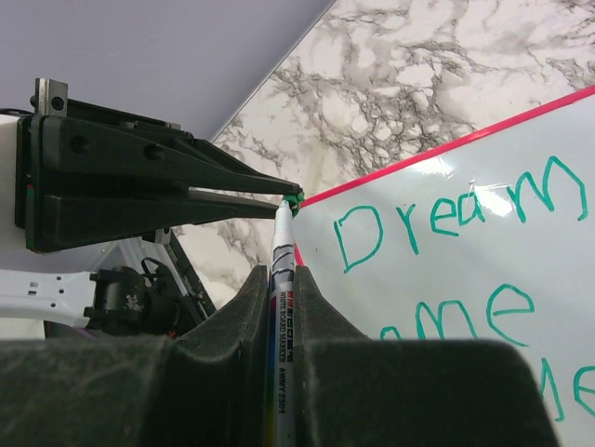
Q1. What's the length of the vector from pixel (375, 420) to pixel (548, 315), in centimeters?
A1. 29.7 cm

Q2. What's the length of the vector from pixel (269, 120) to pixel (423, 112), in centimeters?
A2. 27.4 cm

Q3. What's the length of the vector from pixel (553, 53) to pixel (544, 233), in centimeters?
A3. 29.9 cm

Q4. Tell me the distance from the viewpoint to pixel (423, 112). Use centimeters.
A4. 49.4 cm

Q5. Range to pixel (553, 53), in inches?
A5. 16.9 in

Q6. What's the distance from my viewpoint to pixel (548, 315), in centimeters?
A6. 26.8 cm

